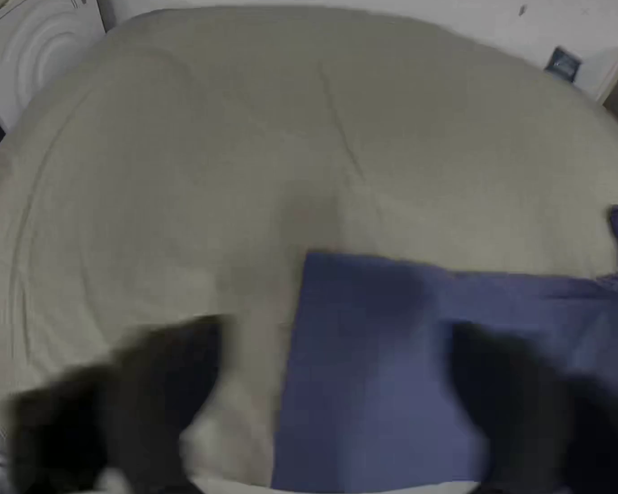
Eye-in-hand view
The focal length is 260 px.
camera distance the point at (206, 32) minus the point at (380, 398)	24 centimetres.
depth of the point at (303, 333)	16 centimetres.
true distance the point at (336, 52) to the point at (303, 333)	42 centimetres.
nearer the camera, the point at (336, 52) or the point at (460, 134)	The point at (460, 134).
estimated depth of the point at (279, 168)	21 centimetres.
